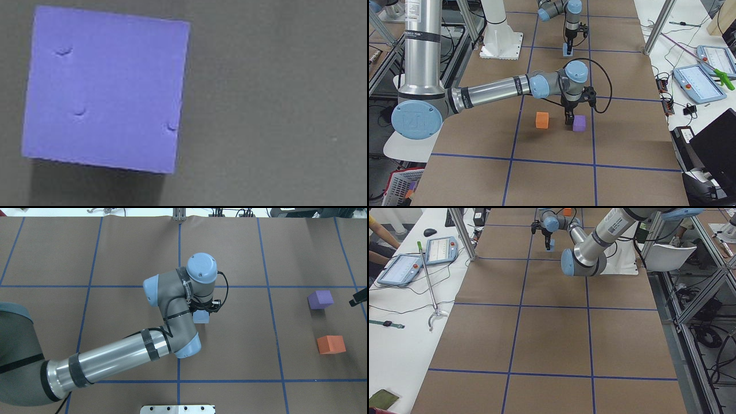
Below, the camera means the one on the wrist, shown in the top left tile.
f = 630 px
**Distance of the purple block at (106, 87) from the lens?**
248 millimeters.

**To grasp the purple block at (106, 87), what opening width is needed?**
61 millimeters.

